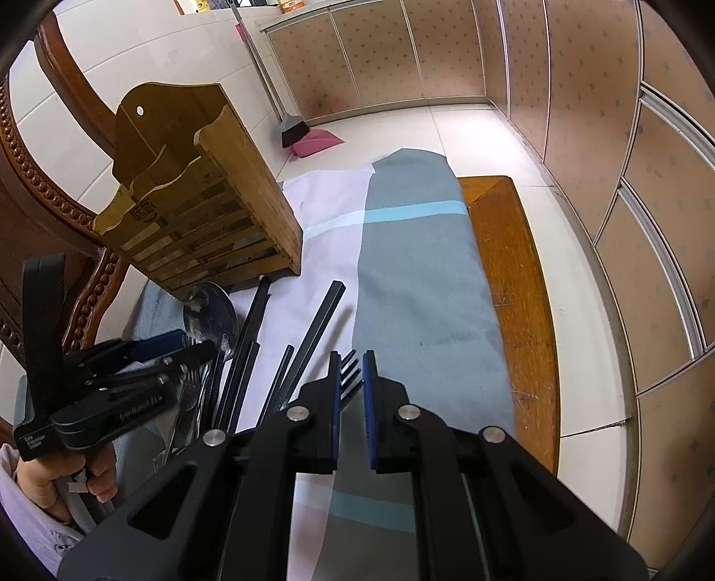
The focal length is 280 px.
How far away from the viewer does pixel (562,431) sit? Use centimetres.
40 cm
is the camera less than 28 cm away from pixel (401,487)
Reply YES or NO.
YES
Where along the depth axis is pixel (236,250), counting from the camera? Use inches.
8 in
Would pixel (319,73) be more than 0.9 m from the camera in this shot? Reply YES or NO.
YES
